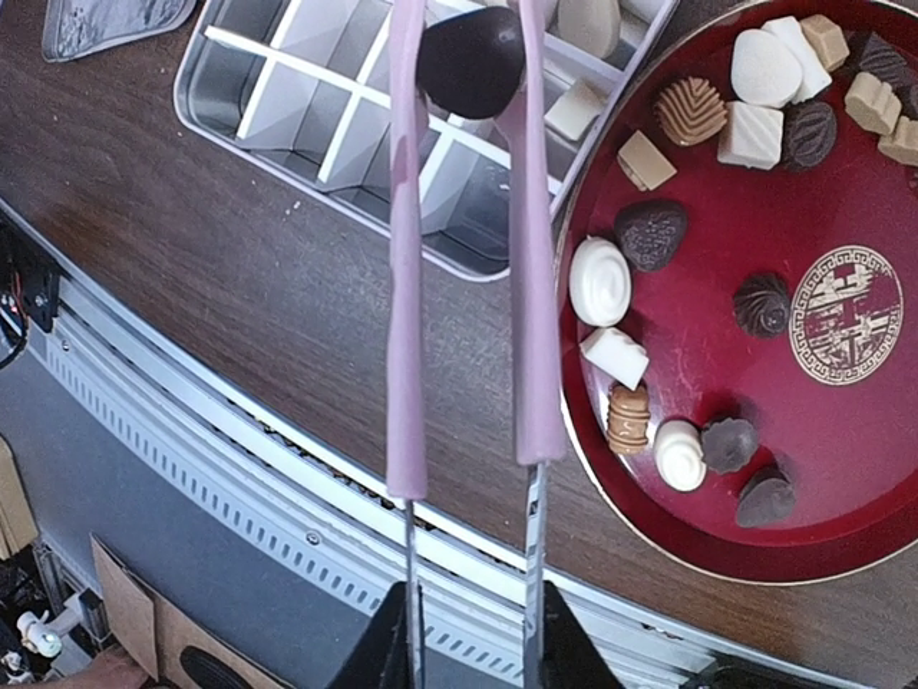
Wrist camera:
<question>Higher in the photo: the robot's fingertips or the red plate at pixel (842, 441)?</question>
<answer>The red plate at pixel (842, 441)</answer>
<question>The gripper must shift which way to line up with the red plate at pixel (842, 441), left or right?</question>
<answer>Right</answer>
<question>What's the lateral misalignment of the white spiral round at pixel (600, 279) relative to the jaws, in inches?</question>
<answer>Right 2 inches</answer>
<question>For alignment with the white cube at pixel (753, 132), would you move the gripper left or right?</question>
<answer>Right</answer>
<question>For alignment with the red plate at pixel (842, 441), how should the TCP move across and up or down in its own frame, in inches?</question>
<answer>Right 8 inches, then down 2 inches</answer>
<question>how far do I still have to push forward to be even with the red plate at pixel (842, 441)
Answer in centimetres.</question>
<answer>About 10 centimetres</answer>
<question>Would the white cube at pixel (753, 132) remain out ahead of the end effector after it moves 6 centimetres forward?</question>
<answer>Yep</answer>
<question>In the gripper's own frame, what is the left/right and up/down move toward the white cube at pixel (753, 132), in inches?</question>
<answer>Right 5 inches, then up 4 inches</answer>
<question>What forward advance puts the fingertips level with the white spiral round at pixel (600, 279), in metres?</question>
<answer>About 0.13 metres</answer>
